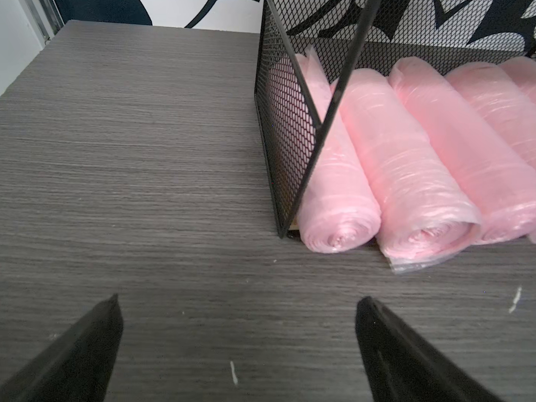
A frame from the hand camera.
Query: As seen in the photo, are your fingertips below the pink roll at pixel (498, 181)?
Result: Yes.
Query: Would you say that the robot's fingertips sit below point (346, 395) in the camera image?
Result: No.
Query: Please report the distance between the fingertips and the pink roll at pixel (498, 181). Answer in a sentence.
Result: The gap is 17 cm.
